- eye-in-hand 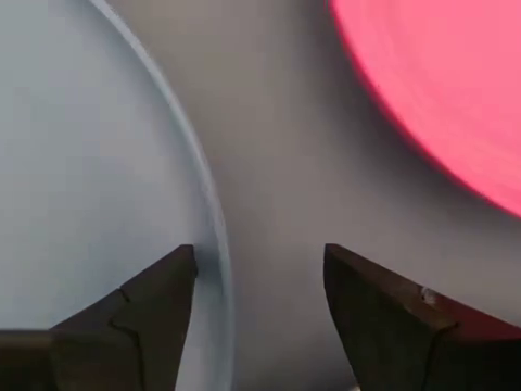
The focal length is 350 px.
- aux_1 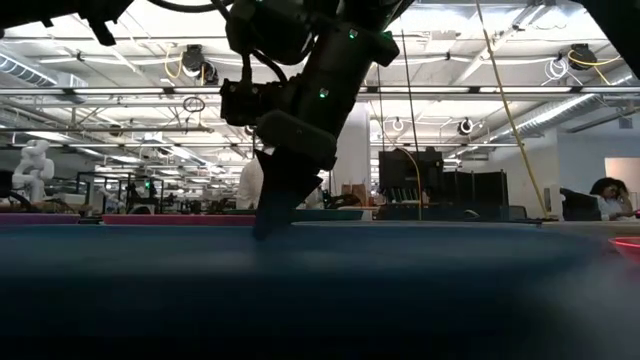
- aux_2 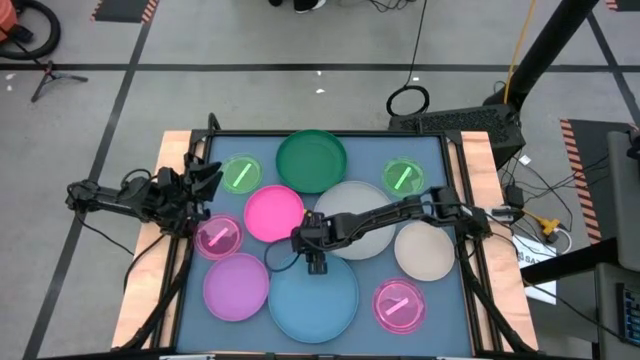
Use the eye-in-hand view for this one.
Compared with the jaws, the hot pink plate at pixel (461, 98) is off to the right.
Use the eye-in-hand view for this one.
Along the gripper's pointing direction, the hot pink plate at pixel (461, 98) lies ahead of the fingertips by 2.8 cm.
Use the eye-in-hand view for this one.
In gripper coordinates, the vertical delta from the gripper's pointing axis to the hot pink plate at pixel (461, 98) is 4.6 cm up.
